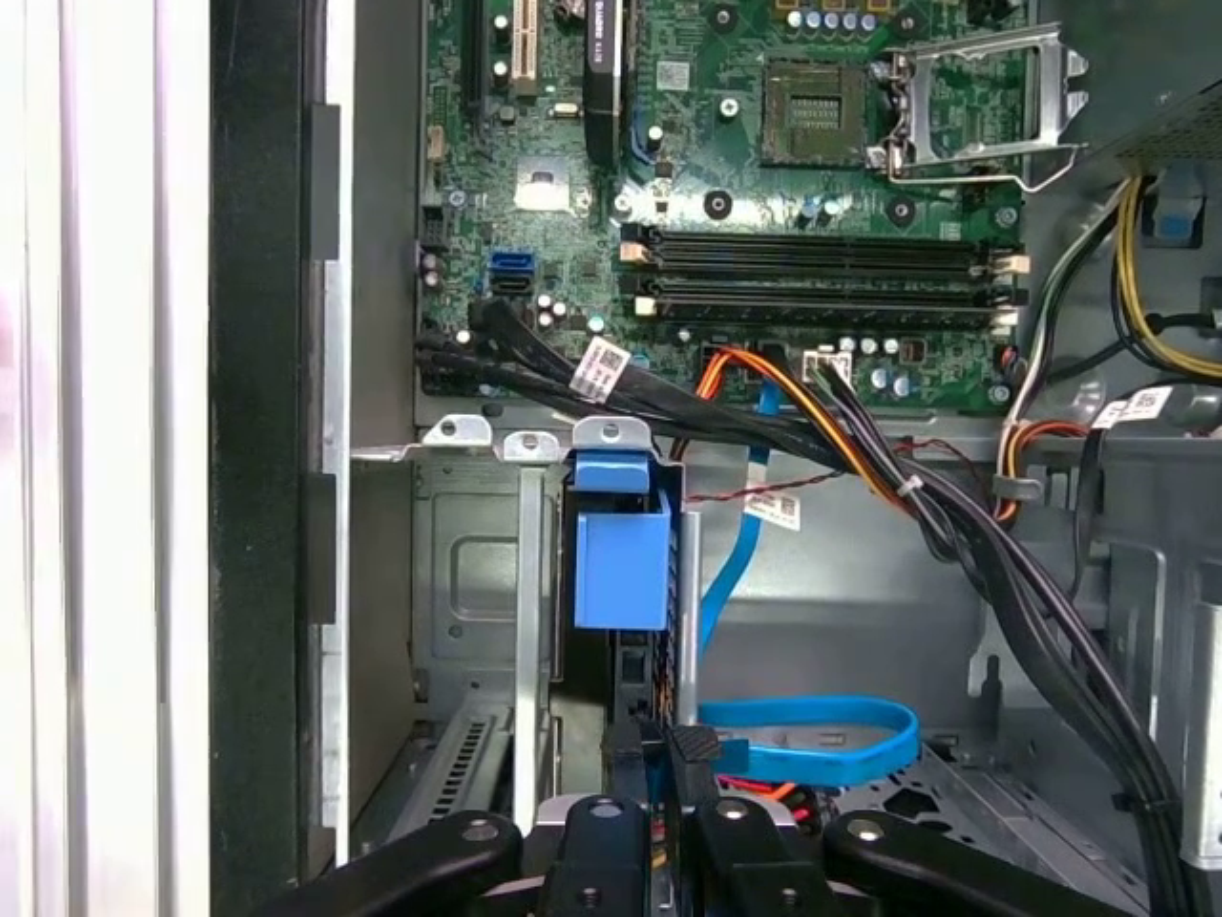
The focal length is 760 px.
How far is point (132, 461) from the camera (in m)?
0.329
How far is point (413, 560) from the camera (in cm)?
32.3
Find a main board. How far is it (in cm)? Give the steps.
Position in the image: (680, 205)
Edge pixels: (424, 203), (1020, 207)
Size in the image = sqrt((1020 - 424)**2 + (207 - 203)**2) = 596 px
Actual size ~ 24.4 cm
Distance from the camera = focal length * actual size / size in the image = 760 * 24.4 / 596 = 31.1 cm
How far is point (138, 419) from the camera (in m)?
0.329
